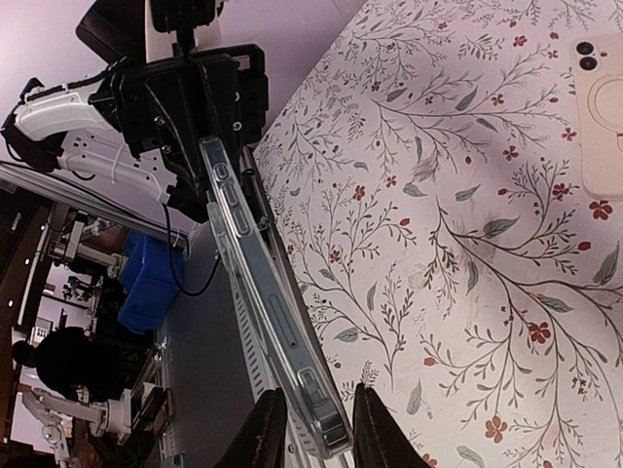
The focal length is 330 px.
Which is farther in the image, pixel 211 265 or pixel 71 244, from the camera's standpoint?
pixel 71 244

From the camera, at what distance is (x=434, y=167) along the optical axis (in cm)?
30.1

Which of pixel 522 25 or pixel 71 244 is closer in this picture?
pixel 522 25

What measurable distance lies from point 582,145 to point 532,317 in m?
0.130

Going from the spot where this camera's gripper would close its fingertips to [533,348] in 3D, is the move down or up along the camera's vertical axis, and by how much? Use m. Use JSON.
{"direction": "down", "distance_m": 0.026}

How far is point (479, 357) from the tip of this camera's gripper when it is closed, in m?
0.172

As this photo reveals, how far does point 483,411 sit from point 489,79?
29.7cm

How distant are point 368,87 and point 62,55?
594 mm

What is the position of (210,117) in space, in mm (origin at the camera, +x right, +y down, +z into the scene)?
(-52, -59, 158)

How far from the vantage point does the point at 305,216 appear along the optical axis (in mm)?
444

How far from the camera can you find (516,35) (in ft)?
0.849

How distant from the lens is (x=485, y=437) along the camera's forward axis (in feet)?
0.595

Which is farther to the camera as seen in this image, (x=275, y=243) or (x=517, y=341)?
(x=275, y=243)

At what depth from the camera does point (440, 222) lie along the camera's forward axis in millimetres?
278

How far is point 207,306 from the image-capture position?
1.957 ft

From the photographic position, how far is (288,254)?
445mm

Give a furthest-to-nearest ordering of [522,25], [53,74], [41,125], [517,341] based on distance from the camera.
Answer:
[53,74] > [41,125] > [522,25] > [517,341]

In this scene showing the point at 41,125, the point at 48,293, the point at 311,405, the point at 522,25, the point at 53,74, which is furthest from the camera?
the point at 48,293

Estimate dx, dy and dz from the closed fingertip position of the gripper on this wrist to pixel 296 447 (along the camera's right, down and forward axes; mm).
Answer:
(-19, 178, 213)

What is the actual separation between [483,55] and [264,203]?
39.9 centimetres

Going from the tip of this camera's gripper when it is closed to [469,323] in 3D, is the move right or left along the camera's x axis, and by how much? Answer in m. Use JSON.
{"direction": "right", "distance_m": 0.117}

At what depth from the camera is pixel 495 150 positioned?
252 millimetres

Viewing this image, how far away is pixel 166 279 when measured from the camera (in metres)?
0.728

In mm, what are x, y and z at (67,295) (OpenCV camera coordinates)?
(-2783, 720, 3007)

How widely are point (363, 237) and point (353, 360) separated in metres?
0.127

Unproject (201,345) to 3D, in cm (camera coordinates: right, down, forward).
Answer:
(-20.6, 21.0, 56.9)

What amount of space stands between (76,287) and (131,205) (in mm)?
3298
